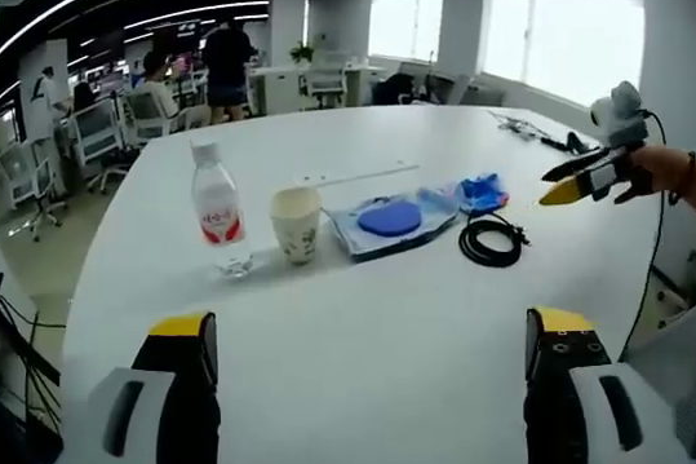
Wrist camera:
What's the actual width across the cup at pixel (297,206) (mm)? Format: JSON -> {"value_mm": 54}
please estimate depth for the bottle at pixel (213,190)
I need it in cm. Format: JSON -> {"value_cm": 25.4}
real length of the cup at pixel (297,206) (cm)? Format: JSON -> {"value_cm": 9.9}
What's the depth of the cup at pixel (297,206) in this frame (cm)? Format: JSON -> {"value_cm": 36.2}
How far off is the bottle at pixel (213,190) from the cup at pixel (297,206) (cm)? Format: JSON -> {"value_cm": 12.8}
